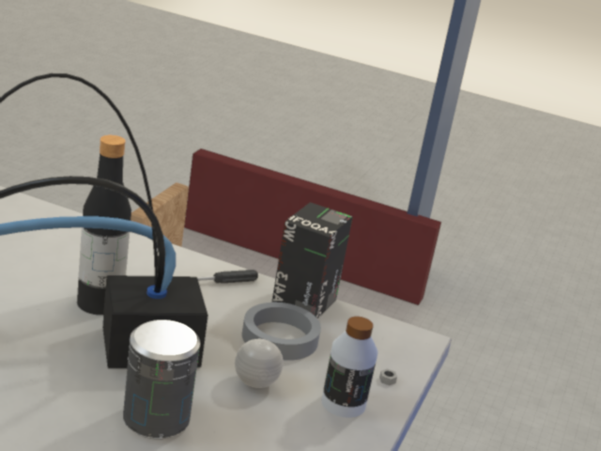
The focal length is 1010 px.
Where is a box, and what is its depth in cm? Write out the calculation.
Position in the image: (312, 258)
Opposite edges: (301, 307), (321, 206)
Apparent span = sqrt((321 - 301)**2 + (307 - 206)**2) = 103 px
Actual span ~ 13.8 cm
Depth = focal length * actual span / apparent span = 1010 * 13.8 / 103 = 135.3 cm
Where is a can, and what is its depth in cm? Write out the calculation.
Position in the image: (161, 379)
Opposite edges: (155, 438), (166, 321)
Apparent span = sqrt((166 - 155)**2 + (438 - 321)**2) = 118 px
Actual span ~ 12.6 cm
Depth = focal length * actual span / apparent span = 1010 * 12.6 / 118 = 107.8 cm
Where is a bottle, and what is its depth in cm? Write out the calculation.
Position in the image: (350, 369)
Opposite edges: (340, 415), (362, 317)
Apparent span = sqrt((362 - 340)**2 + (415 - 317)**2) = 100 px
Actual span ~ 12.0 cm
Depth = focal length * actual span / apparent span = 1010 * 12.0 / 100 = 121.2 cm
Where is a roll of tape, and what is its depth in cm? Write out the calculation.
Position in the image: (288, 318)
Opposite edges: (246, 313), (318, 345)
Apparent span = sqrt((318 - 246)**2 + (345 - 313)**2) = 79 px
Actual span ~ 10.1 cm
Depth = focal length * actual span / apparent span = 1010 * 10.1 / 79 = 129.1 cm
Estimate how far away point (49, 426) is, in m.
1.088
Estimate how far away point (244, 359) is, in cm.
118.0
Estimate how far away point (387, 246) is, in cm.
334.7
